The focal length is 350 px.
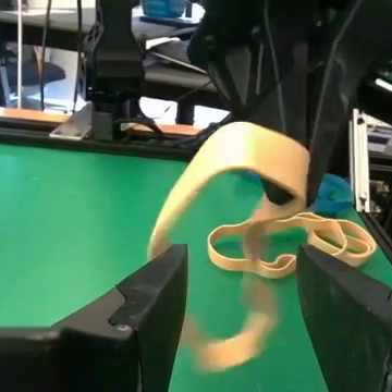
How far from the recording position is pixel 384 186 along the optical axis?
0.558m

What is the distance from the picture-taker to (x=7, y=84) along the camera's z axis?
77.75 inches

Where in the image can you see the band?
(237, 163)

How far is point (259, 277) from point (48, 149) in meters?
0.380

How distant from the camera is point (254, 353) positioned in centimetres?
25.9

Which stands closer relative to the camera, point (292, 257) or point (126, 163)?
point (292, 257)

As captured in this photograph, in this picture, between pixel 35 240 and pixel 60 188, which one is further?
pixel 60 188

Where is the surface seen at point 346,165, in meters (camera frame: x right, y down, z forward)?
(0.227, -0.047, 0.522)

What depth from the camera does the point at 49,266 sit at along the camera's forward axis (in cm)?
32.3

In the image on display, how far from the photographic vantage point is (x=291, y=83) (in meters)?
0.113

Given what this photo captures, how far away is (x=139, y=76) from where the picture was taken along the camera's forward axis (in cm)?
50.4

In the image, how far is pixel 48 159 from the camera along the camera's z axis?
0.511 meters

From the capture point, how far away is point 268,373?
0.809 feet

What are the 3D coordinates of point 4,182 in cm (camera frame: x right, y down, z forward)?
(-23.6, -1.7, 44.6)

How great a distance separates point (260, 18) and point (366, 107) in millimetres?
87

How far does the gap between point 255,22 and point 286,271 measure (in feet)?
0.849

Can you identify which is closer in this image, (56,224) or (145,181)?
(56,224)

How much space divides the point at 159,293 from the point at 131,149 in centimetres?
48.8
